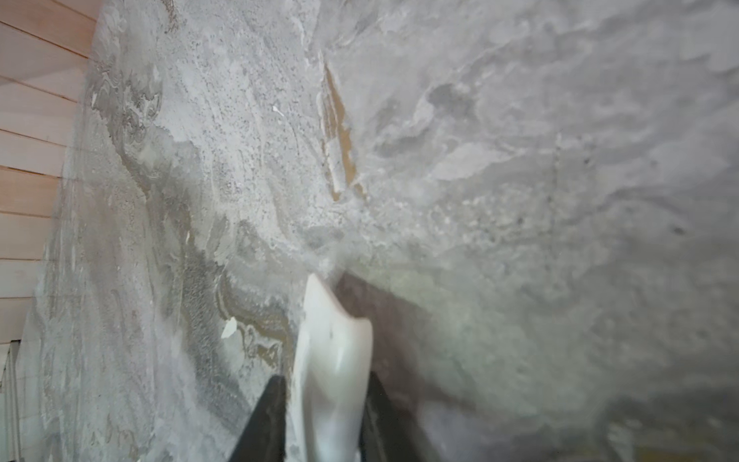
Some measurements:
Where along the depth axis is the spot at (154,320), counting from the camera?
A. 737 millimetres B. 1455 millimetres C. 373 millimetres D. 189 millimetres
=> D.
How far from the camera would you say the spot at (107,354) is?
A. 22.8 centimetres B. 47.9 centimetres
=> A.
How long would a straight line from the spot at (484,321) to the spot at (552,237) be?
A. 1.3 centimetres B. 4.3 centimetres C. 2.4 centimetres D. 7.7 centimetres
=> C.
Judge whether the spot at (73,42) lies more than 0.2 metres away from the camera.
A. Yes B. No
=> A.
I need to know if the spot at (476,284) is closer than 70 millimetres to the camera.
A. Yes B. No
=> B.
